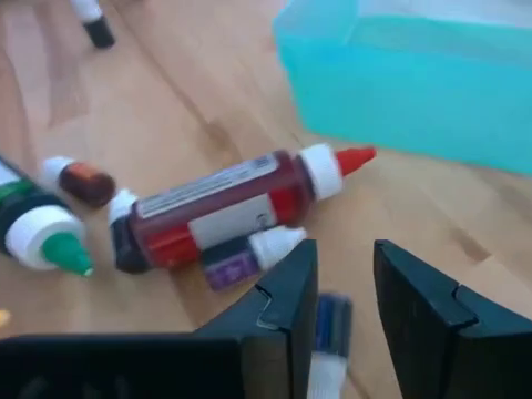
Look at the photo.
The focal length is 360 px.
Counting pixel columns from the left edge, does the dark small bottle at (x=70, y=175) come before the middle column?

yes

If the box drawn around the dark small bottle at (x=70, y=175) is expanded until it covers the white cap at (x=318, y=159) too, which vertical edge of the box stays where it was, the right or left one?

left

